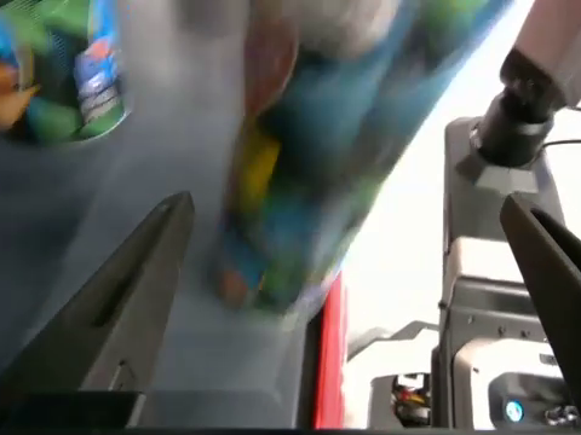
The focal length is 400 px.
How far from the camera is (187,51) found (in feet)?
0.974

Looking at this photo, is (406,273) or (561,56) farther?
(406,273)

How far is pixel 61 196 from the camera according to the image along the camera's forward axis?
0.227m

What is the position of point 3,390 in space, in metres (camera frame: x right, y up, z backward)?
(-0.047, -0.028, -0.067)

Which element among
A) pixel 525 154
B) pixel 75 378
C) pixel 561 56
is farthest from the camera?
pixel 525 154

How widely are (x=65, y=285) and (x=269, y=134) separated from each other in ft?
0.478

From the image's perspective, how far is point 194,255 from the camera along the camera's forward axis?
21.5 cm

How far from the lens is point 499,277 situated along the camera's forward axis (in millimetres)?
423

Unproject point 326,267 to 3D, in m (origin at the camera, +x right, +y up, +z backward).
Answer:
(0.015, -0.021, -0.163)

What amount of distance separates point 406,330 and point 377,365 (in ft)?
0.364

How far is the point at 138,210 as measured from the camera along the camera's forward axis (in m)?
0.224

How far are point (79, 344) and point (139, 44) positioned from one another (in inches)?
10.87

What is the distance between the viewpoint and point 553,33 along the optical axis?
37.0cm

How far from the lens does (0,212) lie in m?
0.220

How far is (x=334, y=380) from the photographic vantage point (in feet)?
0.687

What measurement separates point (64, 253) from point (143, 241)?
136 mm

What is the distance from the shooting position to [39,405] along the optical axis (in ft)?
0.212

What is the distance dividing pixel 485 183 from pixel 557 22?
0.194 metres

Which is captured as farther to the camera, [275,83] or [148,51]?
[148,51]

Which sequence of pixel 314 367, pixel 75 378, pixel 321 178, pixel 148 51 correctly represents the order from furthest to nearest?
pixel 148 51
pixel 314 367
pixel 321 178
pixel 75 378

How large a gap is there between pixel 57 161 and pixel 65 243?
0.181 feet

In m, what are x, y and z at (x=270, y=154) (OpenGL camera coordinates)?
(-0.006, 0.019, -0.121)

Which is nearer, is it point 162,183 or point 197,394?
point 197,394
